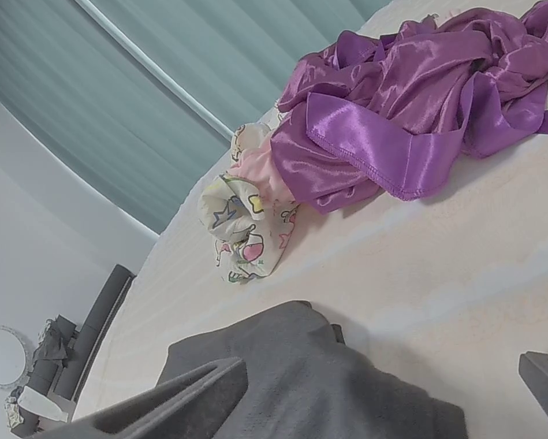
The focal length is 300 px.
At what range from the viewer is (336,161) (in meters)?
0.215

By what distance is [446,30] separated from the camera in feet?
0.556

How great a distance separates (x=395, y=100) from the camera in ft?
0.637

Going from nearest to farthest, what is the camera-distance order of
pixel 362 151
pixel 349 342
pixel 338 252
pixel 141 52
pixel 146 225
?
pixel 349 342 < pixel 362 151 < pixel 338 252 < pixel 141 52 < pixel 146 225

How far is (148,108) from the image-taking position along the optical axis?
1.981m

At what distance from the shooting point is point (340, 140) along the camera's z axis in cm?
20.2

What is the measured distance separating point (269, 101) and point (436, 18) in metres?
1.483

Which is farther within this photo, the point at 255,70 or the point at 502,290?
the point at 255,70

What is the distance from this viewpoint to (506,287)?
0.319 feet

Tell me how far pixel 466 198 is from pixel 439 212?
19 millimetres

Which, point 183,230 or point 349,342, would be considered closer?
point 349,342

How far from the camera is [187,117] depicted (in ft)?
6.378

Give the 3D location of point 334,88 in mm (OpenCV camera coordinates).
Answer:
(47, -112, 241)

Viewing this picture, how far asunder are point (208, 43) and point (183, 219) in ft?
3.244

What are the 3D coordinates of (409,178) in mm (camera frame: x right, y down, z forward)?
(80, -25, 165)

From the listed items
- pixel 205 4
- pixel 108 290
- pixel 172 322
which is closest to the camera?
pixel 172 322

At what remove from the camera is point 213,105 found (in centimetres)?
183.3

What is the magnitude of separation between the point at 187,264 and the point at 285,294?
44.9cm

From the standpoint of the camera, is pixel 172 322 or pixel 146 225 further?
pixel 146 225

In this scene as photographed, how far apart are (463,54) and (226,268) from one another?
0.282 m

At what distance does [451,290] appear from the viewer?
0.121m

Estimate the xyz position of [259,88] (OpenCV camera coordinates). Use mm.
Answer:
(-110, -735, 1667)

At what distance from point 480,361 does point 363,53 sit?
290mm
